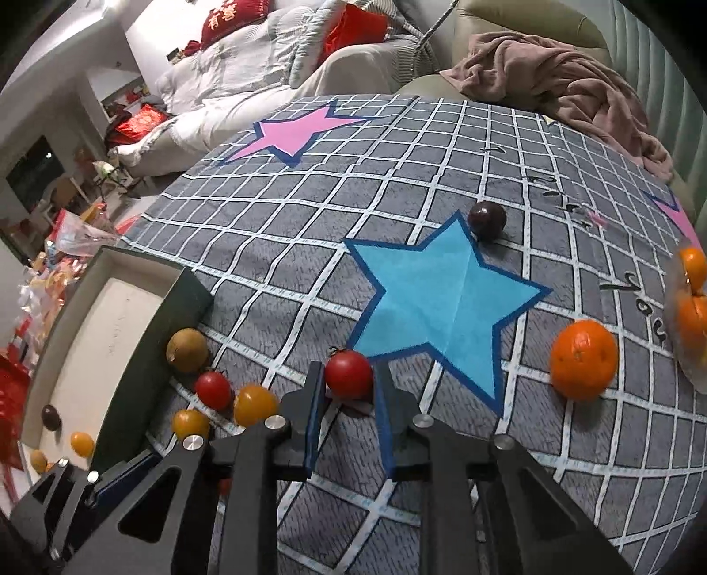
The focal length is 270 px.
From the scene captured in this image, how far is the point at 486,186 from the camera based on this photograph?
0.626ft

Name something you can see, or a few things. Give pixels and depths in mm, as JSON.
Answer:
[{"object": "tray", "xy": [146, 354], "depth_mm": 129}]

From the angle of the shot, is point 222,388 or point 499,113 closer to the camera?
point 222,388

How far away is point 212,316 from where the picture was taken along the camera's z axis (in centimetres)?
16.9

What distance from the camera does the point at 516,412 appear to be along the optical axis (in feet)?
0.34

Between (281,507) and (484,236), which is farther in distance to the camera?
(484,236)

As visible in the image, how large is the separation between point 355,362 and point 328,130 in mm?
313

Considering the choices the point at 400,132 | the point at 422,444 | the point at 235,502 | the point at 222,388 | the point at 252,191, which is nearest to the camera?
the point at 235,502

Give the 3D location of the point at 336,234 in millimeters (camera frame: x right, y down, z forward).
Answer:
(-7, -47, 185)

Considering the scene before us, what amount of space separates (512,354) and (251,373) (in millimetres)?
140

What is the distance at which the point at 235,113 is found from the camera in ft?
2.99

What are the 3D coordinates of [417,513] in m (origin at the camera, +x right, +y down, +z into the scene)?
(0.031, 0.092, 0.089)

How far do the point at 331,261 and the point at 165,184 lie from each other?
243.0 cm

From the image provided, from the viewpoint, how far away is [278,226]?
0.20 meters

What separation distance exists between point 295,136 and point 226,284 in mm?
247

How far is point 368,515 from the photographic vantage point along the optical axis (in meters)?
0.09

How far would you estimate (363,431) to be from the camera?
11.5 cm

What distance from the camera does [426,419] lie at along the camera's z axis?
0.255 feet
